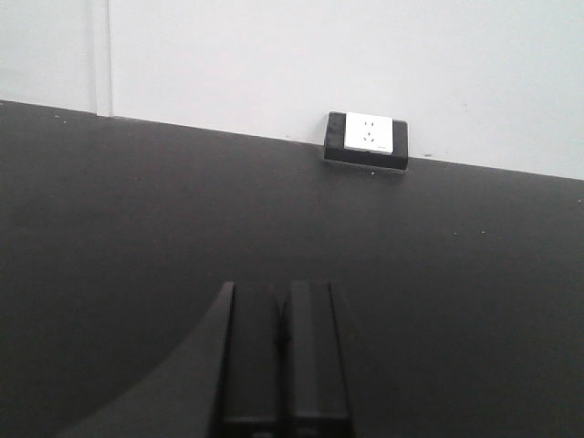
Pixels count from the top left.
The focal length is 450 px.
Measured from the camera, the closer of pixel (422, 68) and pixel (328, 271) is pixel (328, 271).
Pixel (365, 175) appears at a camera distance of 756 mm.
Out of pixel (471, 296) and pixel (271, 203), closest to the camera is pixel (471, 296).
Pixel (471, 296) and pixel (465, 306) are 22 mm apart.
